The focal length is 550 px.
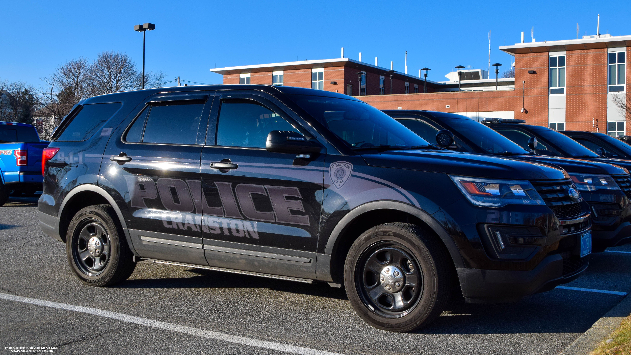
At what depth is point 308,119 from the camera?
4.57m

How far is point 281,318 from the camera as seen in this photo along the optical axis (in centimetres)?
442

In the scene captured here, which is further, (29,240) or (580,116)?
(580,116)

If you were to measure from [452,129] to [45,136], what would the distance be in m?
54.5

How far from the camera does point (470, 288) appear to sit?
3801 mm

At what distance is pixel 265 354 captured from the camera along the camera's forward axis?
3609 mm

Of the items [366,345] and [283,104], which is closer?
[366,345]

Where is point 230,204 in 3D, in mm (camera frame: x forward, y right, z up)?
(4656, -721, -233)

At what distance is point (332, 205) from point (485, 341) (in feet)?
4.84

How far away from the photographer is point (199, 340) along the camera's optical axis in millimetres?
3904

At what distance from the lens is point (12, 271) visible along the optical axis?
6.11 m

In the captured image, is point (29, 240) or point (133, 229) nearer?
point (133, 229)

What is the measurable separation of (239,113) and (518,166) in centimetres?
239

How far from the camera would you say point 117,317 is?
443 centimetres

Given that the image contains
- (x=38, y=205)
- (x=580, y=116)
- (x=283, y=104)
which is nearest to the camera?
(x=283, y=104)

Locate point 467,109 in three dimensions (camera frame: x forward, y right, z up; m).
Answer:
(52.59, 14.57, 6.48)

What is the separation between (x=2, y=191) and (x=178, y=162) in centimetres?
995

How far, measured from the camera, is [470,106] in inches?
2067

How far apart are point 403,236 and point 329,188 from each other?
2.28 feet

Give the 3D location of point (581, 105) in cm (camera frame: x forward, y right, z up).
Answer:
(4531, 2195, 597)

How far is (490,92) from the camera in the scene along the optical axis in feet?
168

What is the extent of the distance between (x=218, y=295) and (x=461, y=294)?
7.37ft

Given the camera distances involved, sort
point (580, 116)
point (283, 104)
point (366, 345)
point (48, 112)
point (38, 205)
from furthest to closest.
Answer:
1. point (48, 112)
2. point (580, 116)
3. point (38, 205)
4. point (283, 104)
5. point (366, 345)
